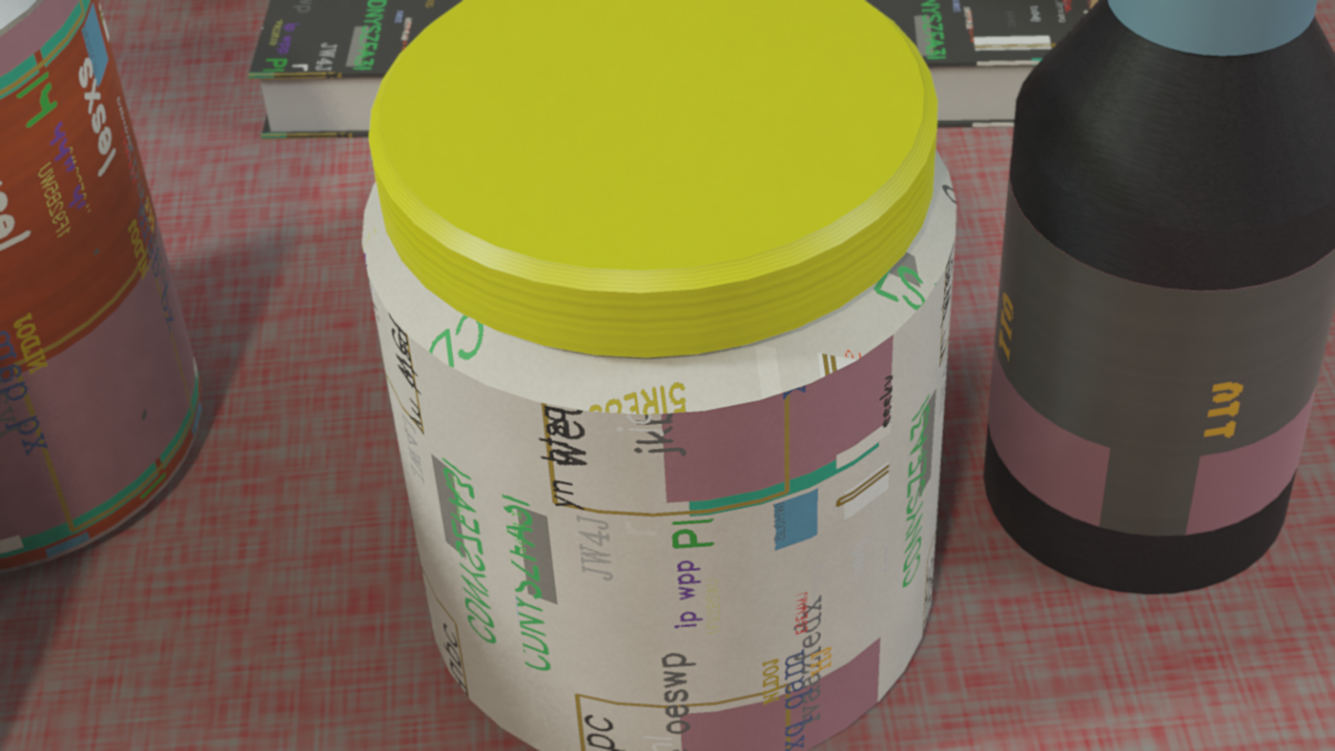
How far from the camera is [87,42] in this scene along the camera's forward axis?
33.3 cm

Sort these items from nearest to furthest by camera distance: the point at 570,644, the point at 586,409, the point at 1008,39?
the point at 586,409
the point at 570,644
the point at 1008,39

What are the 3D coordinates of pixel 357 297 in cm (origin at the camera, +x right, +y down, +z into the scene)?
(-6.2, -1.6, 42.7)

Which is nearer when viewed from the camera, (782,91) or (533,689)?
(782,91)

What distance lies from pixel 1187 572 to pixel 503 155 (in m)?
0.146

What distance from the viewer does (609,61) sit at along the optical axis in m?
0.300

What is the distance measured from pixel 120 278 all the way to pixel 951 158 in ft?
0.598

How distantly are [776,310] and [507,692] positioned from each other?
0.091 meters

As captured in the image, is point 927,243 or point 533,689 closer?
point 927,243

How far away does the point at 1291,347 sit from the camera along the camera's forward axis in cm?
32.9

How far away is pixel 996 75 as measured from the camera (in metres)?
0.452

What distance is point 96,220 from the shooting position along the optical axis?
34.5 centimetres

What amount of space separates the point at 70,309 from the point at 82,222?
0.59 inches

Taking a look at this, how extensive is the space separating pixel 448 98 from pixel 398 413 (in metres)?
0.048

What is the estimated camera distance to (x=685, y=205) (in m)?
0.276

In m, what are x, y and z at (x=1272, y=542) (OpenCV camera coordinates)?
(0.105, 0.029, 0.368)

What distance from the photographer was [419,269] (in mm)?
285

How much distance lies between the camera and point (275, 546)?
1.241 ft

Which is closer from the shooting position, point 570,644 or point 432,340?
point 432,340

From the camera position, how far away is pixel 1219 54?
0.985 feet

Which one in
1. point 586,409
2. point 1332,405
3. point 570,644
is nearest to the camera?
point 586,409

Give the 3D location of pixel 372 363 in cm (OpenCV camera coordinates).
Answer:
(-5.7, -0.2, 41.2)

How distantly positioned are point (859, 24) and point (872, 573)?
0.265ft
